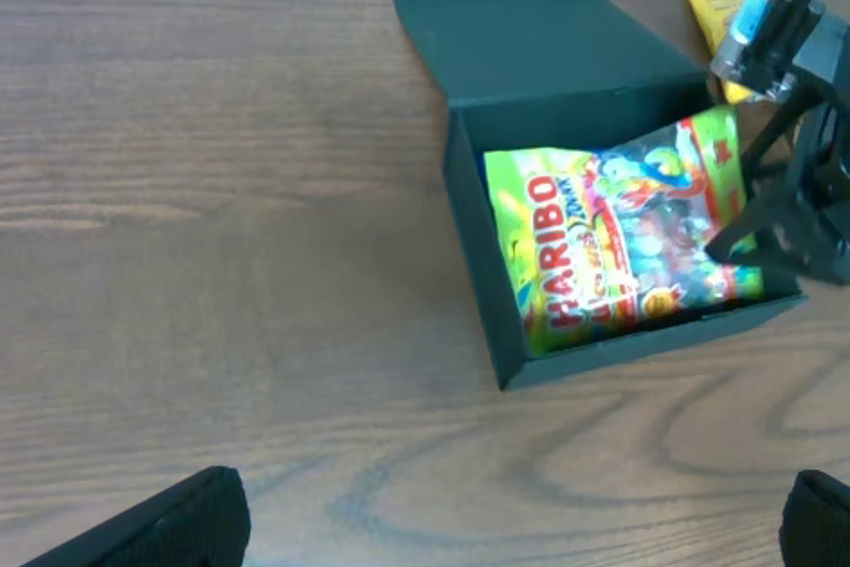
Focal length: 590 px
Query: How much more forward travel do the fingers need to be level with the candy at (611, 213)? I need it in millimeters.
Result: The remaining forward travel before the fingers are even with the candy at (611, 213) is 310 millimeters.
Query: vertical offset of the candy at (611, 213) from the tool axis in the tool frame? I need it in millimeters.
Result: The gripper's vertical error to the candy at (611, 213), expressed in its own frame, is 54 millimeters down.
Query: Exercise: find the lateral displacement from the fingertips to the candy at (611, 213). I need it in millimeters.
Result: The sideways correction needed to align the end effector with the candy at (611, 213) is 69 millimeters right.
